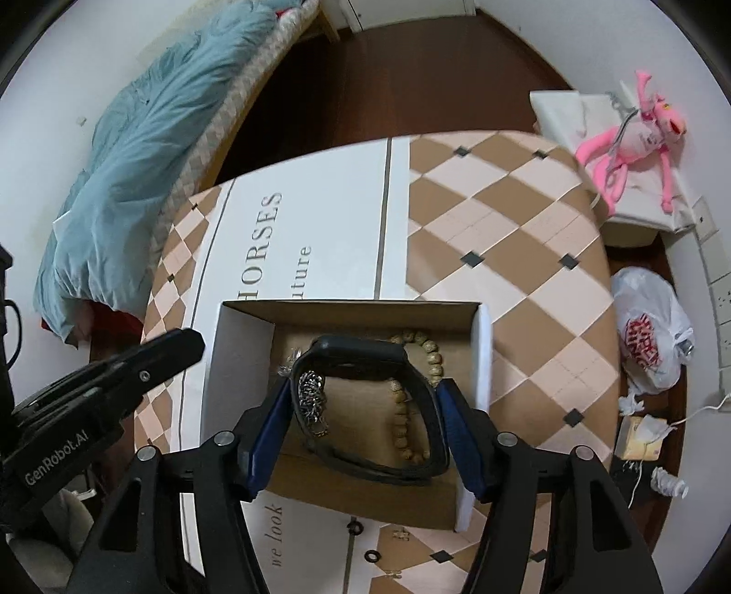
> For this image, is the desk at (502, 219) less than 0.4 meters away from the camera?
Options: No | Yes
Yes
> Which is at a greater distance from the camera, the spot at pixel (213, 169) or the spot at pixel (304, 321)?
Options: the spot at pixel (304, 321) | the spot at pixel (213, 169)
the spot at pixel (213, 169)
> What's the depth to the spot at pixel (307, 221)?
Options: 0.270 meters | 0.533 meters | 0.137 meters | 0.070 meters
0.270 meters
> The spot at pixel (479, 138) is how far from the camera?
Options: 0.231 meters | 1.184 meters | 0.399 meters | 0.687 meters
0.231 meters
